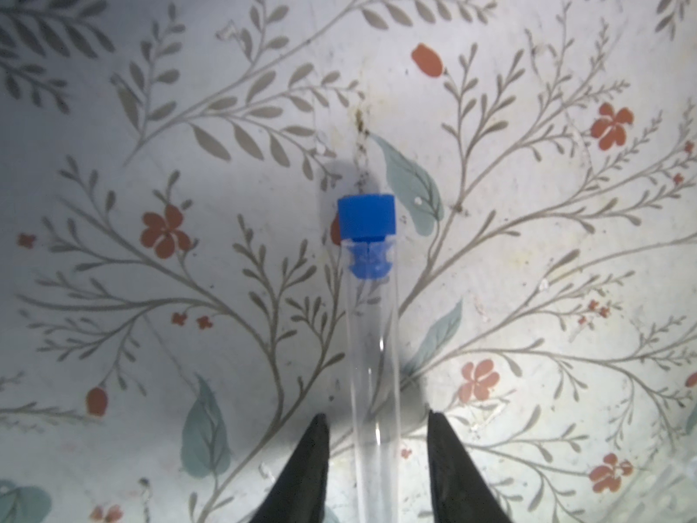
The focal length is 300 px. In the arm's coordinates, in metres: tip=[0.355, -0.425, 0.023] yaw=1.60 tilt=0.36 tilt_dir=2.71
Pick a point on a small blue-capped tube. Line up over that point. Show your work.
Small blue-capped tube: pixel (366, 329)
Spot straight below the gripper: (373, 425)
Gap right in the picture ≈ -0.002 m
Gap up in the picture ≈ 0.031 m
Picture right, in the arm's axes = (cos(yaw), sin(yaw)) = (cos(1.60), sin(1.60)) = (-0.029, 1.000)
Picture up, in the arm's axes = (-sin(yaw), cos(yaw)) = (-1.000, -0.029)
Move = gap right · picture right + gap up · picture up = -0.002 · (-0.029, 1.000) + 0.031 · (-1.000, -0.029) = (-0.031, -0.003) m
Goal = tip + move = (0.355, -0.425) + (-0.031, -0.003) = (0.324, -0.428) m
Length of the move = √((-0.031)² + (-0.003)²) = 0.031 m
Already lined up (within 0.02 m)? 0.031 ≥ 0.02, so no
